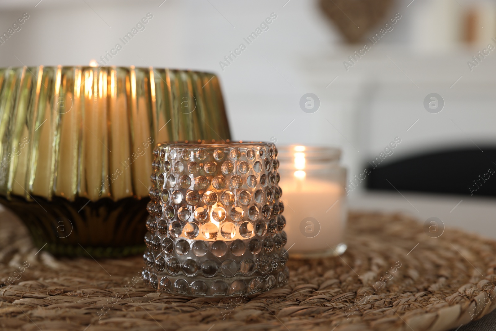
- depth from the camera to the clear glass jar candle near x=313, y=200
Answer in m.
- 0.467 m, roughly.
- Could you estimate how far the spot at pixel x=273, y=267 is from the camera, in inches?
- The spot at pixel x=273, y=267 sits about 14.6 in away.
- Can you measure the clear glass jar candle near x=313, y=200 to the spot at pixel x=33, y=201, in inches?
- It's about 6.9 in.
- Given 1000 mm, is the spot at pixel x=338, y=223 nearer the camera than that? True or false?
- true
